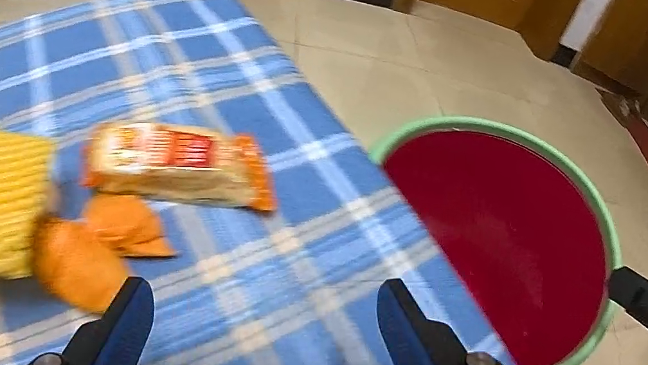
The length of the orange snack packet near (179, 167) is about 10 cm.
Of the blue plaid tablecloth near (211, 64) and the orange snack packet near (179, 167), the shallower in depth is the orange snack packet.
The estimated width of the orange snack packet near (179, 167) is 4 cm.
